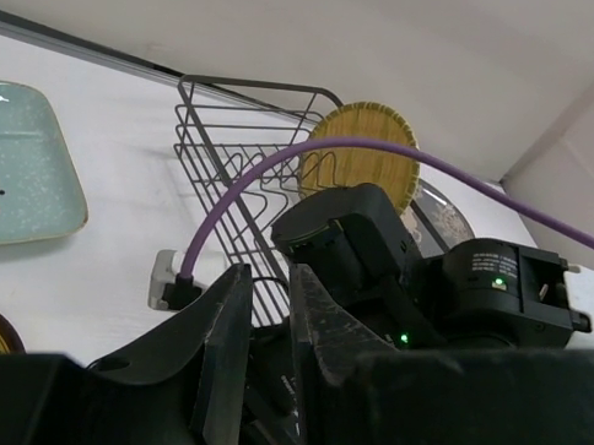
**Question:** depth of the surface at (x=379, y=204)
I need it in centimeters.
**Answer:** About 28.2 cm

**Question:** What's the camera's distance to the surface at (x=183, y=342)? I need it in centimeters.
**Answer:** About 8.4 cm

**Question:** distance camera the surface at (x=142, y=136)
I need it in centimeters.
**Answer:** About 60.4 cm

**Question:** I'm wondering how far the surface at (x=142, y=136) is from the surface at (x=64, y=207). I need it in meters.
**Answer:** About 0.166 m

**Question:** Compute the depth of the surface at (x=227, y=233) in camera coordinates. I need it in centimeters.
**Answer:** About 56.9 cm

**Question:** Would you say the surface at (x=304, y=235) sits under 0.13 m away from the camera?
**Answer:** No

